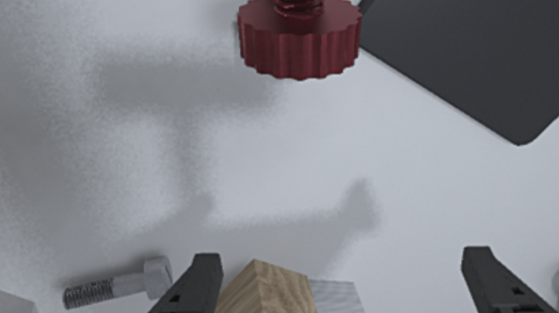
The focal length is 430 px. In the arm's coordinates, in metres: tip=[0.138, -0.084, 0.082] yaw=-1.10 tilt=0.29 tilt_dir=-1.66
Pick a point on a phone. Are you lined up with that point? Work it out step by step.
Phone: pixel (479, 25)
Going straight down, the gripper lands at: (285, 112)
Offset right in the image: about 0.098 m
Offset up in the image: about 0.036 m
Image right, in the arm's axes = (cos(yaw), sin(yaw)) = (cos(-1.10), sin(-1.10)) = (0.454, -0.891)
Image up, in the arm's axes = (-sin(yaw), cos(yaw)) = (0.891, 0.454)
Move = offset right * image right + offset up * image up = 0.098 * (0.454, -0.891) + 0.036 * (0.891, 0.454) = (0.077, -0.071) m
Goal = tip + move = (0.138, -0.084) + (0.077, -0.071) = (0.215, -0.155) m
Distance to move = sqrt(0.077^2 + (-0.071)^2) = 0.105 m
Lined up (within 0.02 m)? 0.105 >= 0.02, so no
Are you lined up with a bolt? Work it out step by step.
Bolt: pixel (300, 11)
Going straight down, the gripper lands at: (285, 112)
Offset right in the image: about 0.004 m
Offset up in the image: about 0.065 m
Image right, in the arm's axes = (cos(yaw), sin(yaw)) = (cos(-1.10), sin(-1.10)) = (0.454, -0.891)
Image up, in the arm's axes = (-sin(yaw), cos(yaw)) = (0.891, 0.454)
Move = offset right * image right + offset up * image up = 0.004 * (0.454, -0.891) + 0.065 * (0.891, 0.454) = (0.060, 0.026) m
Goal = tip + move = (0.138, -0.084) + (0.060, 0.026) = (0.198, -0.058) m
Distance to move = sqrt(0.060^2 + 0.026^2) = 0.065 m
Lined up (within 0.02 m)? 0.065 >= 0.02, so no
